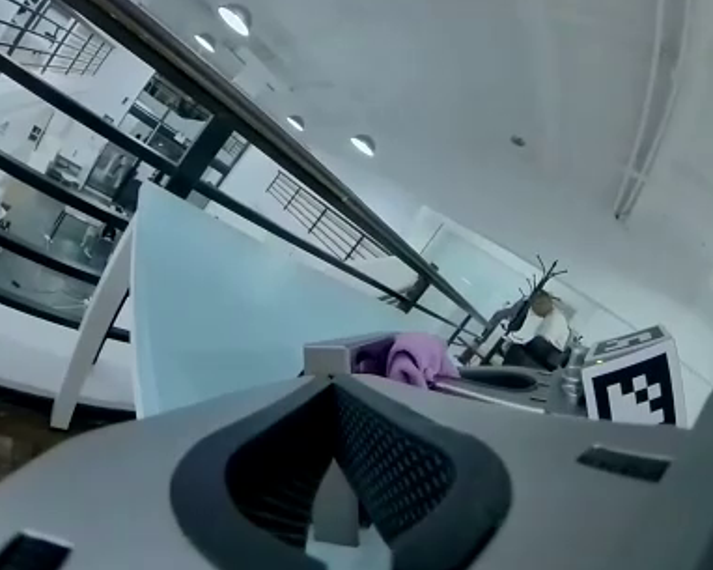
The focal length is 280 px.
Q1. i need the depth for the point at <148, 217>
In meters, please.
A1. around 0.354m

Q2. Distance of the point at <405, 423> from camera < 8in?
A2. yes

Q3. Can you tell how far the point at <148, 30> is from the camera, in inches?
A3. around 12.1in

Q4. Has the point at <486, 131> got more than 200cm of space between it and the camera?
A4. yes

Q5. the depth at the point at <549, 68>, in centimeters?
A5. around 208.4cm

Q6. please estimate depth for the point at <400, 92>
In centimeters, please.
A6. around 363.6cm

